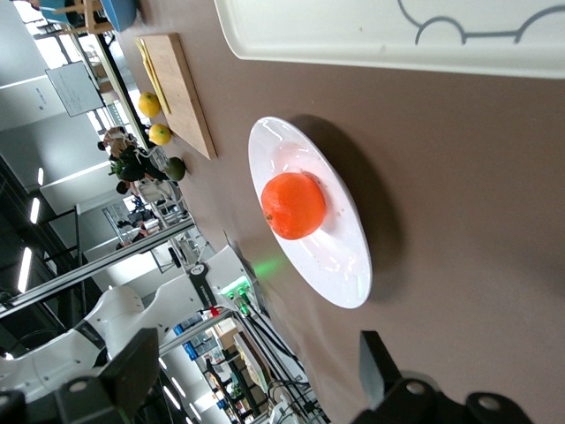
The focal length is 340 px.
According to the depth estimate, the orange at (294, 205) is 13.5 in from the camera.
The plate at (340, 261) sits 14.9 in from the camera.
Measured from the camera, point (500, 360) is 9.7 in away.
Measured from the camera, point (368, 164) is 11.1 in away.
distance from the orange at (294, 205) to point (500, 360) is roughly 8.3 in
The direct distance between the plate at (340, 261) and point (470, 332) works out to 5.9 in.
